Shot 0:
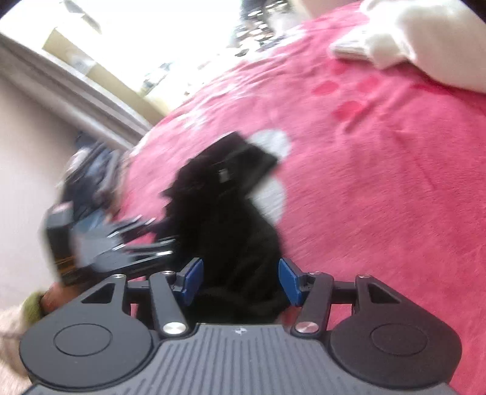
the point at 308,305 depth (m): 0.069
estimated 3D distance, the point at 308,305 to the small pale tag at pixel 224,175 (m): 0.258
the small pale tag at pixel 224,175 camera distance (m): 0.311
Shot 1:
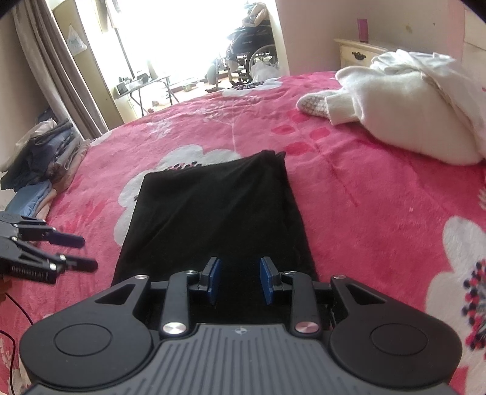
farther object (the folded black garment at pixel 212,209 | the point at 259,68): point at 259,68
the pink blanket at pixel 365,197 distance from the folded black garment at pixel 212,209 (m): 0.197
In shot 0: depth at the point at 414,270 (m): 0.137
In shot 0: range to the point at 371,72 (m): 0.265
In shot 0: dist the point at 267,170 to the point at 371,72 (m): 0.234
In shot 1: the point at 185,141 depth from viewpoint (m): 0.484
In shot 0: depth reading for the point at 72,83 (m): 1.112
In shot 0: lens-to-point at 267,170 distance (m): 0.291
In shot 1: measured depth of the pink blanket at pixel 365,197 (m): 0.262
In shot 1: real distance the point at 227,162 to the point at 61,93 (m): 1.692
